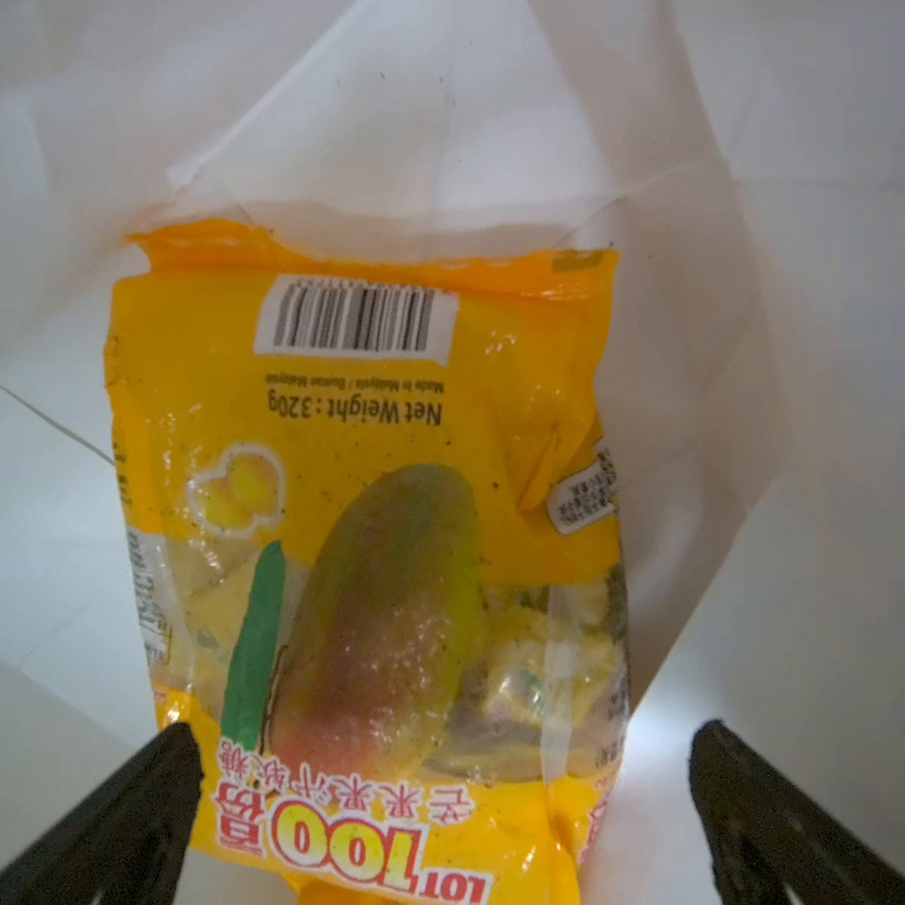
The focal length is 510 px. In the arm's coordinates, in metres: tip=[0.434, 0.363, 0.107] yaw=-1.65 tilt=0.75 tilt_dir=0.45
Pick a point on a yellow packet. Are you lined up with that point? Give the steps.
Yellow packet: pixel (365, 473)
Where the gripper would land if it went straight down: (504, 704)
Offset right in the picture ≈ -0.027 m
Offset up in the picture ≈ 0.049 m
Picture right, in the arm's axes = (cos(yaw), sin(yaw)) = (cos(-1.65), sin(-1.65)) = (-0.079, -0.997)
Picture up, in the arm's axes = (-sin(yaw), cos(yaw)) = (0.997, -0.079)
Move = offset right × picture right + offset up × picture up = -0.027 × (-0.079, -0.997) + 0.049 × (0.997, -0.079) = (0.051, 0.023) m
Target = tip + move = (0.434, 0.363) + (0.051, 0.023) = (0.485, 0.386) m
Distance to move = √(0.051² + 0.023²) = 0.056 m
Lined up (within 0.02 m)? 0.056 ≥ 0.02, so no
